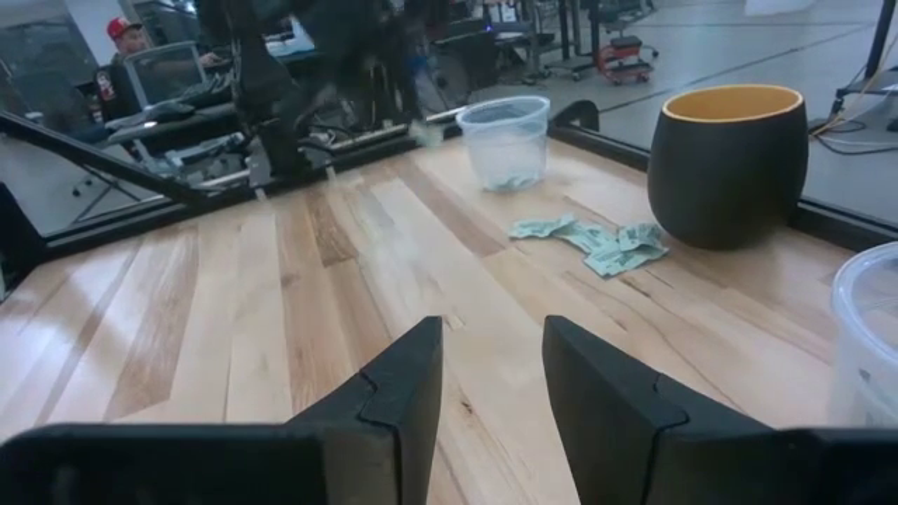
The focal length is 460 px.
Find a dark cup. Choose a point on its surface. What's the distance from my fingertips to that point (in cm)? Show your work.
Where the fingertips would meet: at (494, 332), depth ≈ 10.9 cm
Dark cup: at (727, 163), depth ≈ 30.3 cm
Forward = object depth - fingertip depth = 30.3 - 10.9 = 19.4 cm
Right of the fingertips ≈ 17.5 cm
Down from the fingertips ≈ -8.0 cm
Total distance = √(forward² + right² + down²) = √(19.4² + 17.5² + (-8.0)²) = 27.3 cm
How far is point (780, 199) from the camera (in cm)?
31.4
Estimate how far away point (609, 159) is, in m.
0.56
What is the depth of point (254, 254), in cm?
52.0
